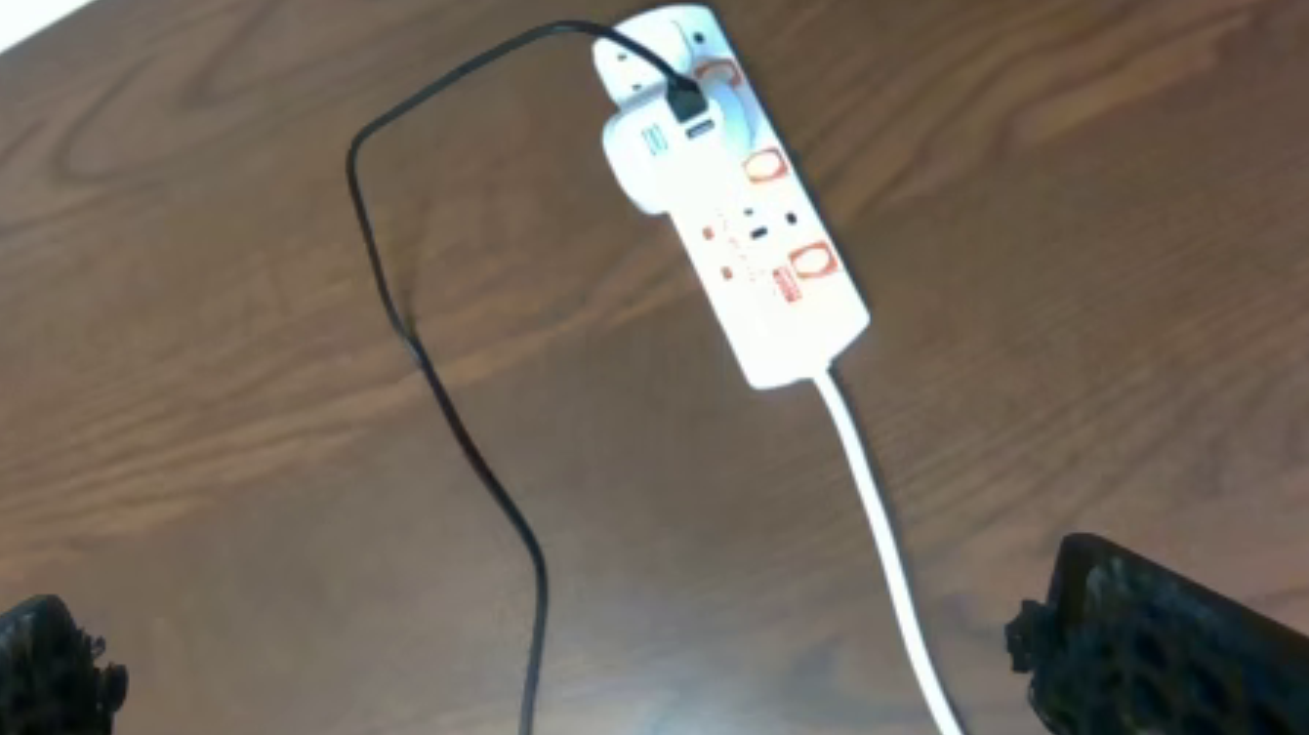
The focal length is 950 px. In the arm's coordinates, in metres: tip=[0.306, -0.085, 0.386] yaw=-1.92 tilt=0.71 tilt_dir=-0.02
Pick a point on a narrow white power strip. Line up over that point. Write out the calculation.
Narrow white power strip: at (698, 159)
Spot straight below the gripper: (743, 550)
Offset right in the image ≈ -0.011 m
Offset up in the image ≈ 0.182 m
Image right, in the arm's axes = (cos(yaw), sin(yaw)) = (cos(-1.92), sin(-1.92)) = (-0.342, -0.940)
Image up, in the arm's axes = (-sin(yaw), cos(yaw)) = (0.940, -0.342)
Move = offset right × image right + offset up × image up = -0.011 × (-0.342, -0.940) + 0.182 × (0.940, -0.342) = (0.175, -0.052) m
Goal = tip + move = (0.306, -0.085) + (0.175, -0.052) = (0.481, -0.137) m
Length of the move = √(0.175² + (-0.052)²) = 0.183 m
Lined up already (within 0.02 m)? 0.183 ≥ 0.02, so no
